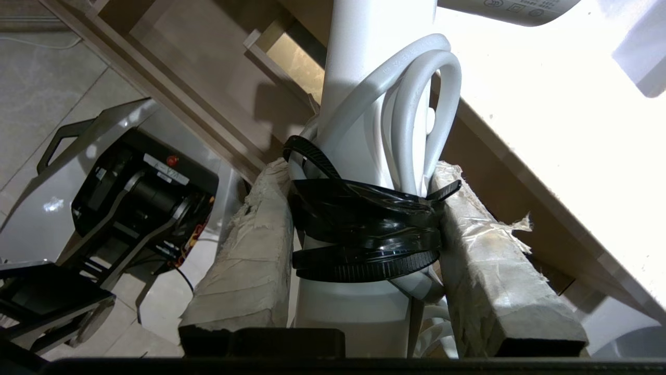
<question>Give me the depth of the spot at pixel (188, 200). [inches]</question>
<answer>Approximately 33.1 in</answer>
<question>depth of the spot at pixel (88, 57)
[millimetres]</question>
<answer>Approximately 1037 mm</answer>
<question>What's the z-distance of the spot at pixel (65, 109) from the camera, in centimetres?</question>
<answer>Approximately 106.3 cm</answer>
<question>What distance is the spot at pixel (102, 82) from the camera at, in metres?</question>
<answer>Approximately 1.054 m</answer>
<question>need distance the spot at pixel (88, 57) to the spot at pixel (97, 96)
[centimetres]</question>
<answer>Approximately 11.8 cm</answer>
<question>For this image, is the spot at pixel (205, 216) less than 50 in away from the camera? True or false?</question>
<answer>True</answer>
